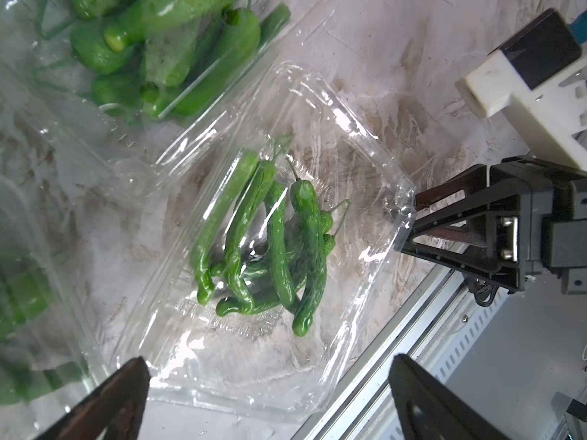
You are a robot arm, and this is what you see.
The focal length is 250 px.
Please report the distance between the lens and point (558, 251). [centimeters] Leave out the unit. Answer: 15.8
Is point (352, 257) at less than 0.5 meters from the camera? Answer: Yes
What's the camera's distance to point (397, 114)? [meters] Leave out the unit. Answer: 0.251
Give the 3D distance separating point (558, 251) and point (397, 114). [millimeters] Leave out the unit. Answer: 155
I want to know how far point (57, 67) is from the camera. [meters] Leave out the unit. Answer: 0.130
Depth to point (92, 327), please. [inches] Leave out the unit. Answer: 5.9
